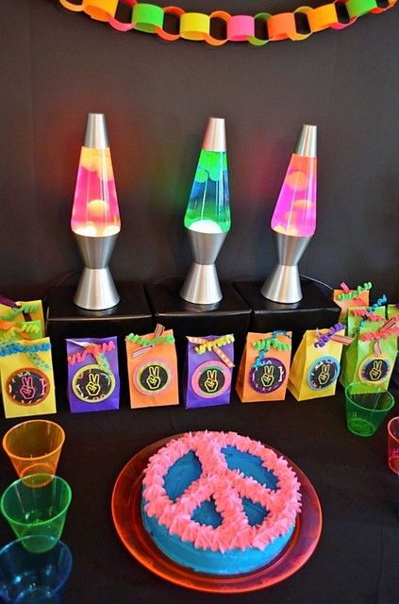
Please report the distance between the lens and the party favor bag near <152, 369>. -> around 4.8 ft
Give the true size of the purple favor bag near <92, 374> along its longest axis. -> around 0.4 ft
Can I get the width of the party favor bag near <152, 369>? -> around 0.3 ft
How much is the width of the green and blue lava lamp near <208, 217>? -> around 0.3 ft
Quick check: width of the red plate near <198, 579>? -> around 1.0 ft
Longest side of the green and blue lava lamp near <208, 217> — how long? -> around 1.1 ft
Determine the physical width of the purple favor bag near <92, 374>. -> around 0.3 ft
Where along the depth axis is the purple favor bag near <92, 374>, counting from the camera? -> around 4.8 ft
